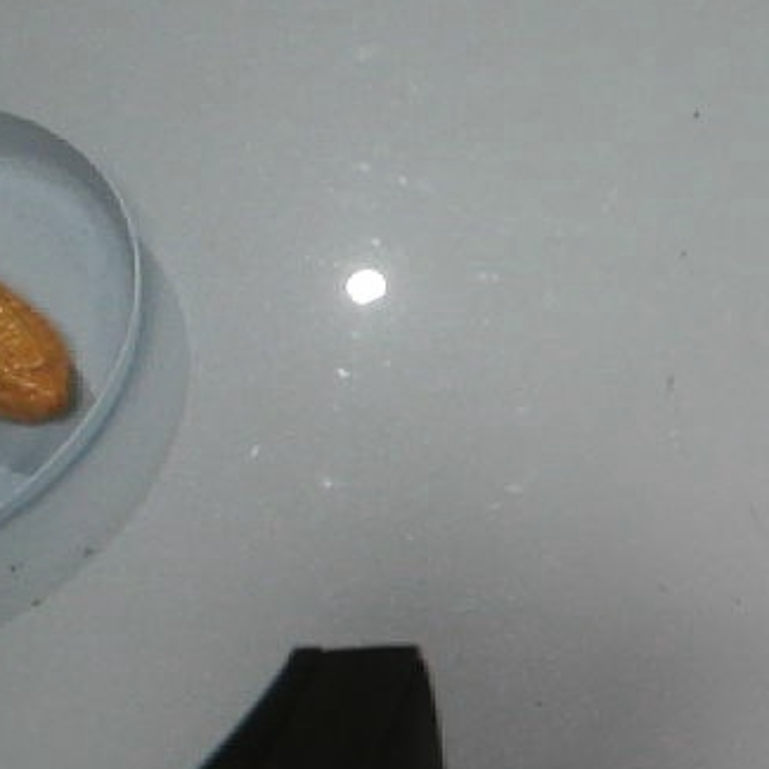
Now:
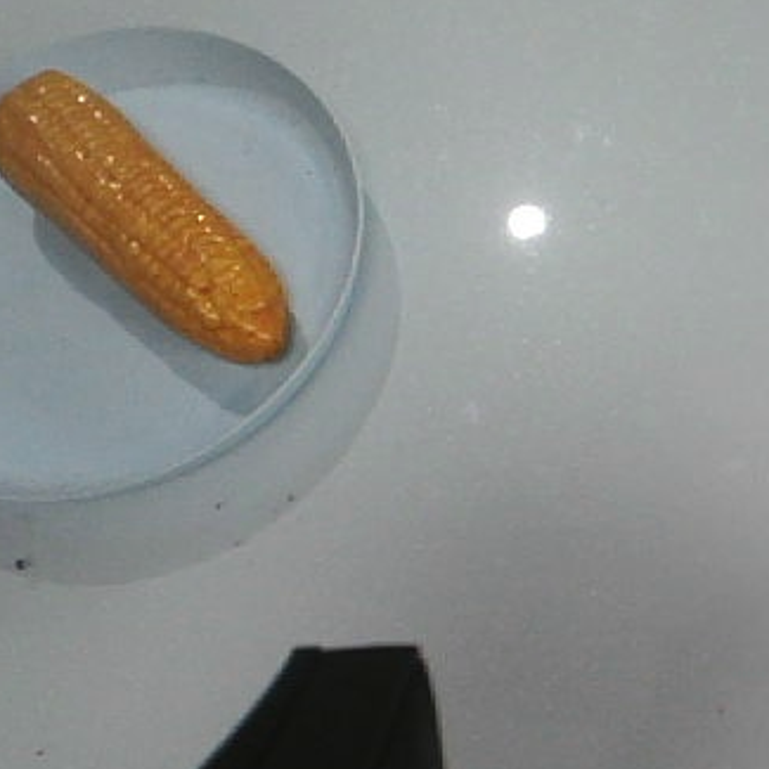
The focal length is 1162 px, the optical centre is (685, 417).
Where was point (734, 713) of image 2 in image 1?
[551, 704]
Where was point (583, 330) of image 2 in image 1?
[375, 357]
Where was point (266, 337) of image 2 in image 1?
[48, 393]
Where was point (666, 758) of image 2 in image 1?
[487, 756]
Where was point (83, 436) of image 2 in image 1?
out of view
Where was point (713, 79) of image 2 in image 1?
[484, 111]
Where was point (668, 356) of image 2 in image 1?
[461, 374]
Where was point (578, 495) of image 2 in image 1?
[382, 516]
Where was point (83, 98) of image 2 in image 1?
out of view
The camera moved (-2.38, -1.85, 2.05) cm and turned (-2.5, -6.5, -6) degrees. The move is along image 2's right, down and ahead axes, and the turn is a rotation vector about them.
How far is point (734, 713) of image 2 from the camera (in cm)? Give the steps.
Match in image 1: (551, 704)
Lens distortion: small
With the camera's turn undone = (551, 704) rotated by (2.5, 6.5, 6) degrees = (658, 640)
Shift in x = 658 - 734 = -76 px
Pixels from centre = 658 - 685 = -27 px
Depth = (focal length * move right - pixels from centre * move ahead) / shift = (1162 * (-2.38) - (-27) * 2.05) / (-76) = (-2765.56 - (-55.35)) / (-76) = -2710.21 / (-76) = 35.7 cm
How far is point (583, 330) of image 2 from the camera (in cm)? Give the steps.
Match in image 1: (375, 357)
Lens distortion: small
With the camera's turn undone = (375, 357) rotated by (2.5, 6.5, 6) degrees = (522, 283)
Shift in x = 522 - 583 = -61 px
Pixels from centre = 522 - 685 = -163 px
Depth = (focal length * move right - pixels from centre * move ahead) / shift = (1162 * (-2.38) - (-163) * 2.05) / (-61) = (-2765.56 - (-334.15)) / (-61) = -2431.41 / (-61) = 39.9 cm
